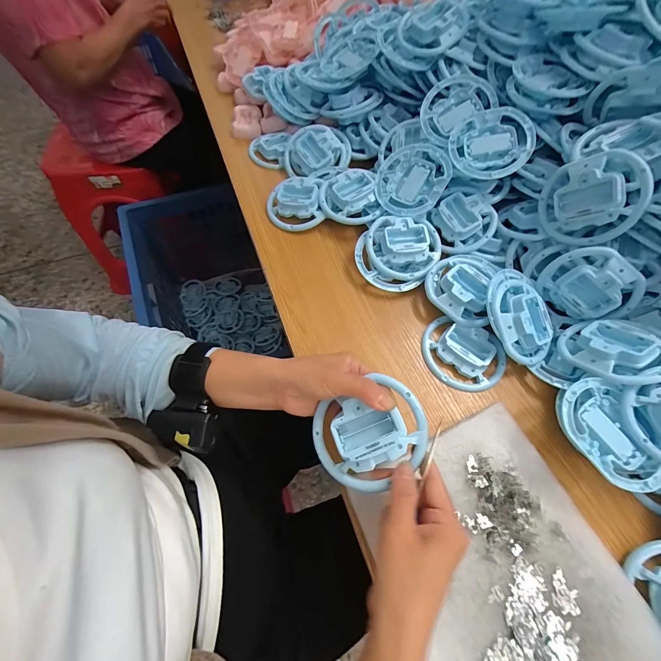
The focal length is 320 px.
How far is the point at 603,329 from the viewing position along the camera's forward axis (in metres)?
0.362

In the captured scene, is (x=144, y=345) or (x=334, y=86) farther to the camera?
(x=334, y=86)

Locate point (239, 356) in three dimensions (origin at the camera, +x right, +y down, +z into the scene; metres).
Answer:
(-0.089, 0.026, 0.310)

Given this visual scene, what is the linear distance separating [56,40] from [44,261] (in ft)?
2.996

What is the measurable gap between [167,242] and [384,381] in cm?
101.6

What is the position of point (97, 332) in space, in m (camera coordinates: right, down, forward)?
(-0.221, 0.002, 0.298)

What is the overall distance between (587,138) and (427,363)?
0.337 meters

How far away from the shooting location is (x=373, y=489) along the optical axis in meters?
0.281

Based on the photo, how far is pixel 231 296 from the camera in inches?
46.39

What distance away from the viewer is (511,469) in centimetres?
33.4

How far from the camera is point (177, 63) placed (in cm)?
134.6

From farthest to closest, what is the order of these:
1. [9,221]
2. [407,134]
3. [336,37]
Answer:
[9,221] > [336,37] > [407,134]

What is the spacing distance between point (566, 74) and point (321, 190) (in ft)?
1.190

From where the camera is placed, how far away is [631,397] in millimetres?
319

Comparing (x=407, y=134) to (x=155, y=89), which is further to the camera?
(x=155, y=89)

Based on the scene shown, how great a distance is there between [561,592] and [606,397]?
0.190 meters

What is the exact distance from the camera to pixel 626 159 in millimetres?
346

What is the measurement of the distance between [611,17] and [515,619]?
687 millimetres

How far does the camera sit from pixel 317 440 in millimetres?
301

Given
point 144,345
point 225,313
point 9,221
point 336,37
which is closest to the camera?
point 144,345

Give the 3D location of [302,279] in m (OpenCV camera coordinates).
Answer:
(-0.040, -0.072, 0.447)

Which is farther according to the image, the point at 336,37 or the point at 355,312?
the point at 336,37

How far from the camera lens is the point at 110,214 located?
1.218 m
